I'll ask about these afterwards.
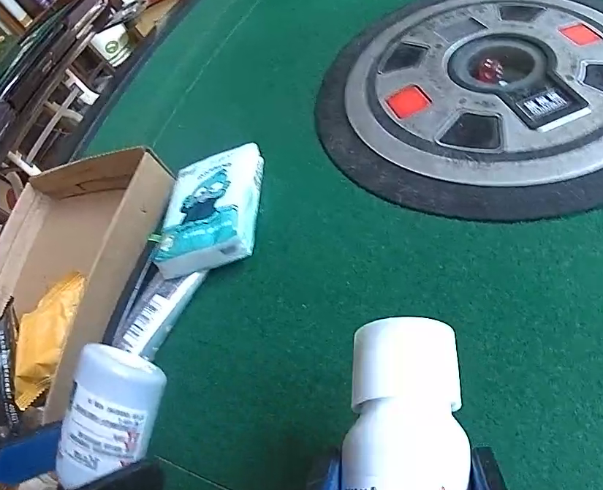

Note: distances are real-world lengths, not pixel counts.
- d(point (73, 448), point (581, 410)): 0.194 meters
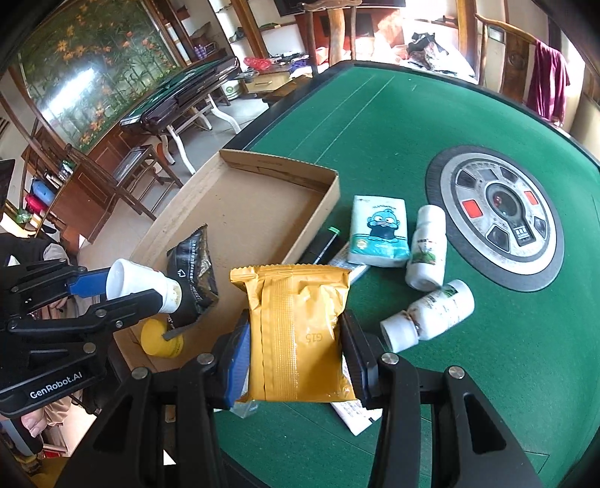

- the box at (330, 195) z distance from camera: 0.247 meters
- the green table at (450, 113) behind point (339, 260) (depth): 0.101 meters
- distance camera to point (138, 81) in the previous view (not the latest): 0.483 meters
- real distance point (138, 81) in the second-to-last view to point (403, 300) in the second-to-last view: 0.435 meters
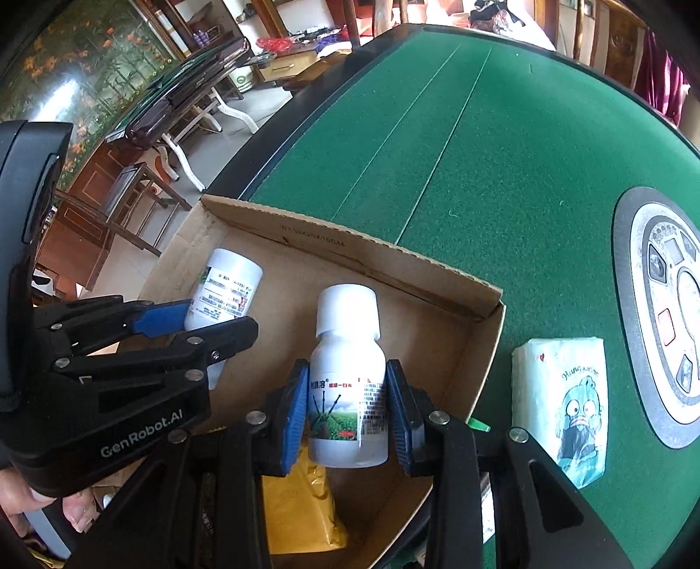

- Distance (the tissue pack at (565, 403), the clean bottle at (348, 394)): 0.098 meters
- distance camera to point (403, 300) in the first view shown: 0.190 meters
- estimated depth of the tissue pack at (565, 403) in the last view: 0.086 meters
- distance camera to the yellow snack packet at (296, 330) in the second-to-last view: 0.104 meters
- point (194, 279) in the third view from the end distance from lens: 0.245 meters
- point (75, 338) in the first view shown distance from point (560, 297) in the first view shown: 0.256 meters
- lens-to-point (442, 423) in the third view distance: 0.076 meters
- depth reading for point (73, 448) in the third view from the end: 0.150 meters
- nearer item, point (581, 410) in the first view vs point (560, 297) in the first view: point (581, 410) in the first view
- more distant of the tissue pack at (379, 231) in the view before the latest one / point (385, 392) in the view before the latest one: the tissue pack at (379, 231) in the view before the latest one
